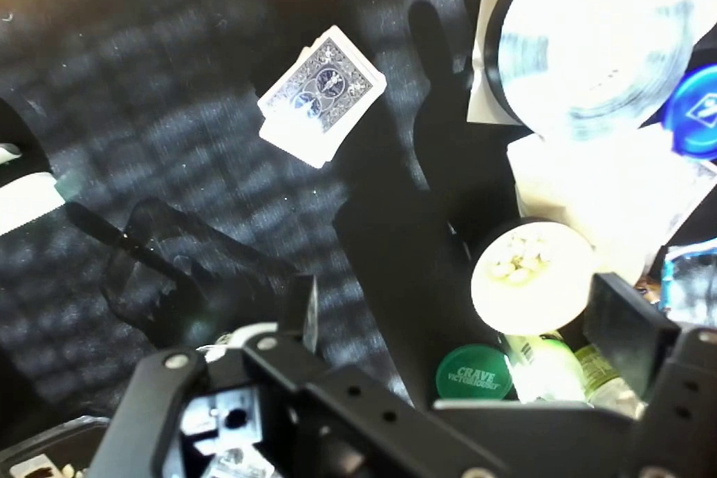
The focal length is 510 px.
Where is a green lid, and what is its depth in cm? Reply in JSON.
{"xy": [474, 375], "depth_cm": 56.9}
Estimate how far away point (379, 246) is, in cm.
50.8
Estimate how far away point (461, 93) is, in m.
0.45
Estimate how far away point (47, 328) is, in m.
0.53
